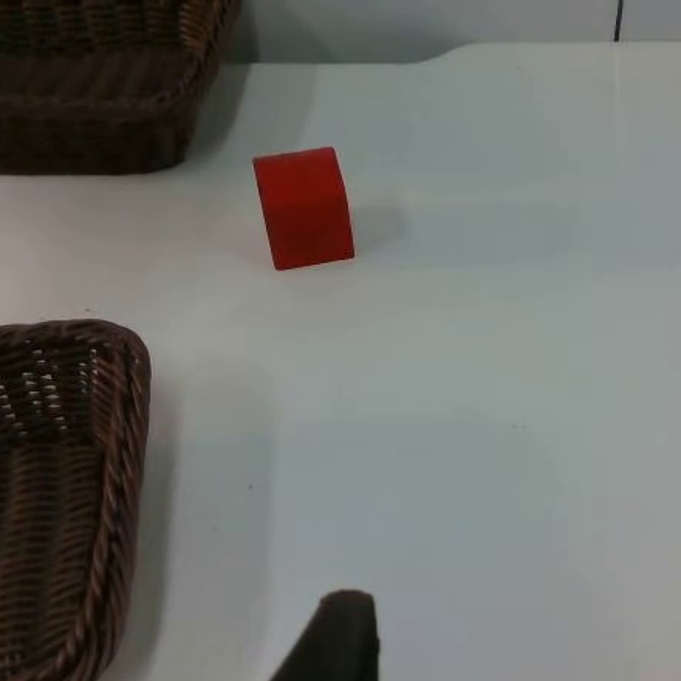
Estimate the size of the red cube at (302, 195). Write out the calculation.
Actual span ≈ 6.5 cm
Endpoints: (294, 152), (315, 263)
Span in pixels = √((315 - 294)² + (263 - 152)²) = 113 px
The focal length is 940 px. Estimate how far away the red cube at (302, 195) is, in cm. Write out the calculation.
Distance from the camera = focal length × actual span / span in pixels = 940 × 6.5 / 113 = 54.1 cm
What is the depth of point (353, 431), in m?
0.49
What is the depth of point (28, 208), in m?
0.61
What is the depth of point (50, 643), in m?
0.41
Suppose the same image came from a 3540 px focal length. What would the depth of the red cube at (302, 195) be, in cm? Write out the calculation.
Distance from the camera = focal length × actual span / span in pixels = 3540 × 6.5 / 113 = 203.6 cm
